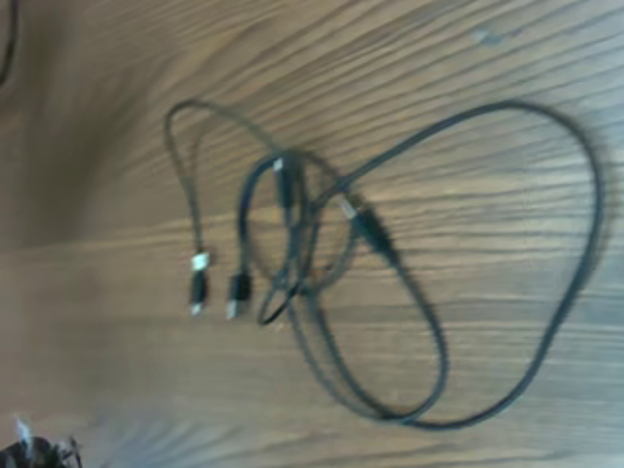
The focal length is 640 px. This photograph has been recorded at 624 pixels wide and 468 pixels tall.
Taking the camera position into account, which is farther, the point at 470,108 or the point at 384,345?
the point at 384,345

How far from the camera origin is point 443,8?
1.127 ft

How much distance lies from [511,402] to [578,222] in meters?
0.11

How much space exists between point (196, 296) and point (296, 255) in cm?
10.4

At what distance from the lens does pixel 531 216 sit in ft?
1.09

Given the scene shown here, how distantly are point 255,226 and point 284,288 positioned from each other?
4.9 cm

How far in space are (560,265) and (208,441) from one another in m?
0.33

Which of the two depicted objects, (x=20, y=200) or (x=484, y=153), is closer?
(x=484, y=153)

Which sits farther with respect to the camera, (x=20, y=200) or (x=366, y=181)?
(x=20, y=200)

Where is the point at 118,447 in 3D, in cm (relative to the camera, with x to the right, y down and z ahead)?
(-17.4, 19.5, 60.2)

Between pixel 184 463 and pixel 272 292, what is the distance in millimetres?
195

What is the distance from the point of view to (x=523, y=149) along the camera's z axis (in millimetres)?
329

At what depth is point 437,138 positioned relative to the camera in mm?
359

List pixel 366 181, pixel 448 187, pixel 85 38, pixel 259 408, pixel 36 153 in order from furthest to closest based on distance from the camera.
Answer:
pixel 36 153 > pixel 85 38 > pixel 259 408 > pixel 366 181 > pixel 448 187

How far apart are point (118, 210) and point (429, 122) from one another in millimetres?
290

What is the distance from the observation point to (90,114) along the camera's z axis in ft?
1.77

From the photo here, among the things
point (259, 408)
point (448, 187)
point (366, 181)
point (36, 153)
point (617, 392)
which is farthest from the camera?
point (36, 153)

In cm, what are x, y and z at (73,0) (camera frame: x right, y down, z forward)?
(-18.5, -18.4, 52.9)

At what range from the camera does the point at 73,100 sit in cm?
55.1

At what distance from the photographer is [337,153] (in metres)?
0.40

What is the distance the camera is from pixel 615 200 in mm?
305

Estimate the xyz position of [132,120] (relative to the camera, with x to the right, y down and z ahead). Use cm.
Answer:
(-13.6, -8.7, 51.1)

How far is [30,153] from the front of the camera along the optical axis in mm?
601
